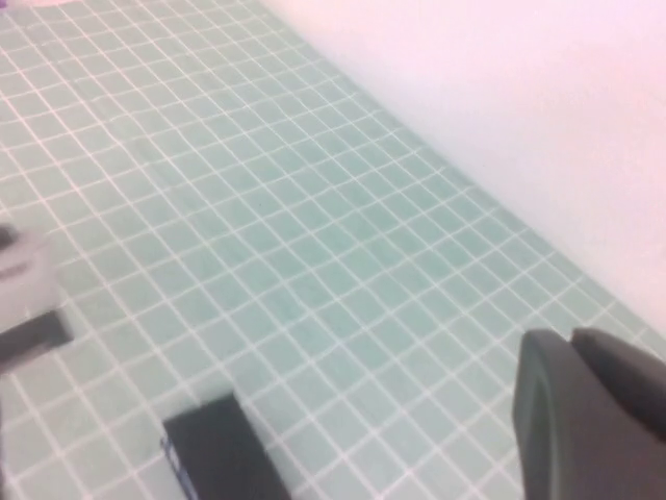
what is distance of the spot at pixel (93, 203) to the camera 711 mm
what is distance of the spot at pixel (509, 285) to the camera 768 mm
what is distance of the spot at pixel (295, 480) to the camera 556 mm
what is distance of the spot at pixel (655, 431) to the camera 84 mm
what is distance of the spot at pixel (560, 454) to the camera 80 mm
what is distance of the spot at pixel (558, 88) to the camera 729 mm
